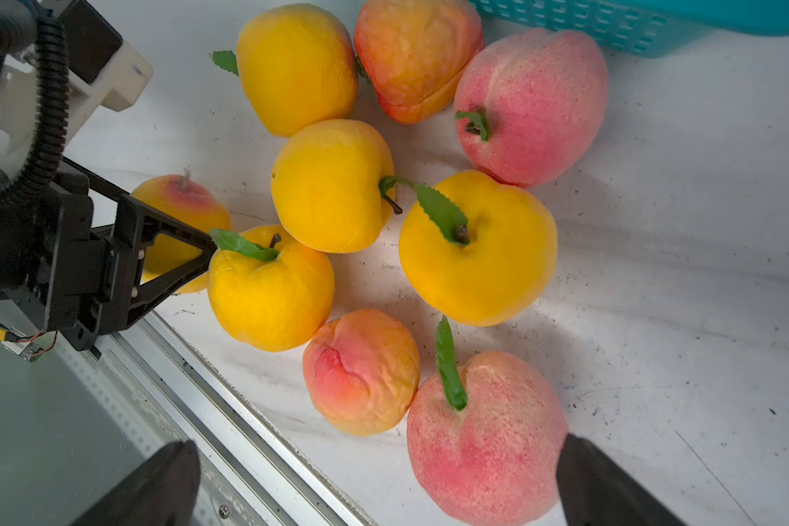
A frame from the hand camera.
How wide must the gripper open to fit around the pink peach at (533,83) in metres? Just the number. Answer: 0.071
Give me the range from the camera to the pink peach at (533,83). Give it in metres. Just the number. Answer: 0.167
